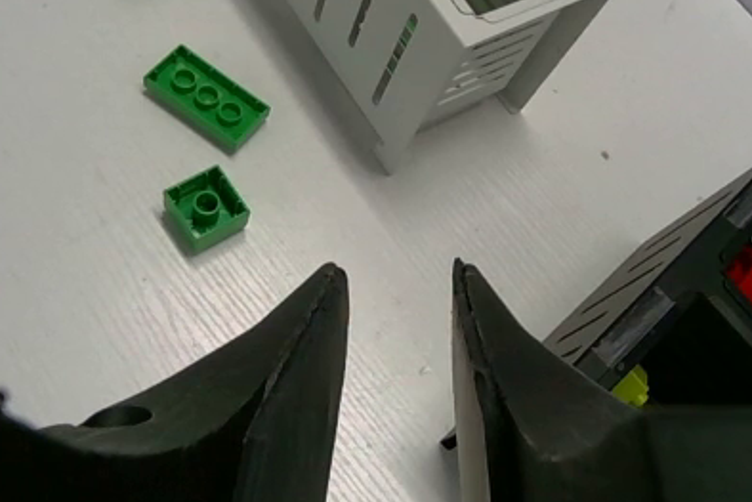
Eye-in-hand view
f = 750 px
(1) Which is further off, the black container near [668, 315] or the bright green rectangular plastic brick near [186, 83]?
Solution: bright green rectangular plastic brick
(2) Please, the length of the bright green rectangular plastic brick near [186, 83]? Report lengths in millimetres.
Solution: 65
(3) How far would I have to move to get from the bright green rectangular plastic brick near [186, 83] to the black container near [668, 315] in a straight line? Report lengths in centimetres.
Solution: 28.7
